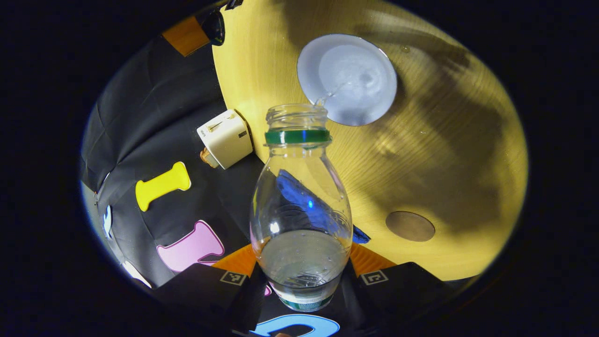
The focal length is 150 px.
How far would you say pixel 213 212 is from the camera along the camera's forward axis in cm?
43.6

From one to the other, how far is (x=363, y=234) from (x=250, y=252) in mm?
323

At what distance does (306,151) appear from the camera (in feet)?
0.237

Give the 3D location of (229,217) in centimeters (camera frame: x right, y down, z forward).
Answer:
(-23.3, 17.6, 43.8)

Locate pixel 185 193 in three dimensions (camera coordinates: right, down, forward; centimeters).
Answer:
(-43.5, 9.8, 44.1)

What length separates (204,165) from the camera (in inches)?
19.30

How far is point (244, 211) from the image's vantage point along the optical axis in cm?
46.1

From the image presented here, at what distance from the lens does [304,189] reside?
0.070m

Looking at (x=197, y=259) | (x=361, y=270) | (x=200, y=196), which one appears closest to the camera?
(x=361, y=270)

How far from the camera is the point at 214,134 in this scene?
1.307 ft

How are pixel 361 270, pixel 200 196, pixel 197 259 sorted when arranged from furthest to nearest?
pixel 200 196
pixel 197 259
pixel 361 270

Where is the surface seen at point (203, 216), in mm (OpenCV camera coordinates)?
(-333, 181, 417)

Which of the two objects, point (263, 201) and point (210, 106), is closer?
point (263, 201)

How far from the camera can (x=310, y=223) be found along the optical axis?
0.068m

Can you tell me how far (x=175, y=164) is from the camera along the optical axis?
431mm

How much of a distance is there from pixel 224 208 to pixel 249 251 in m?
0.425

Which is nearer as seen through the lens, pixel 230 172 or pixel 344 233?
pixel 344 233

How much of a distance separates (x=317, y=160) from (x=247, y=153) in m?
0.549

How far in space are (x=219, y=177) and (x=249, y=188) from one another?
13.0 cm

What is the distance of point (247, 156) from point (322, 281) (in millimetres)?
589

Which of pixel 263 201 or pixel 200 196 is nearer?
pixel 263 201

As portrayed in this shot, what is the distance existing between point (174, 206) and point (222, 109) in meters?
0.480

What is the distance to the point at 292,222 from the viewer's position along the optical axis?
68mm
